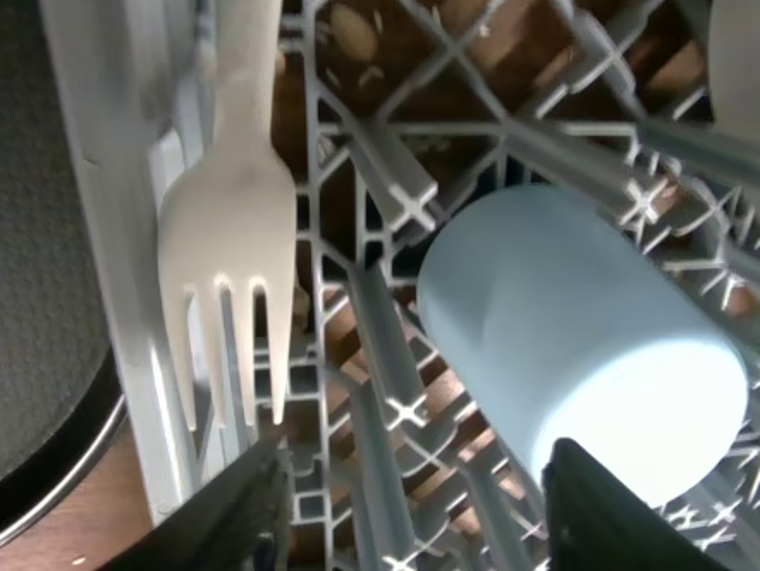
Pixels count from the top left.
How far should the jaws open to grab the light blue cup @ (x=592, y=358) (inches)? 2.3 inches.
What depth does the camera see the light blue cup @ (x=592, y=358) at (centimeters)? 12.4 centimeters.
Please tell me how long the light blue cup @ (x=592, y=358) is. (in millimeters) 103 millimeters.
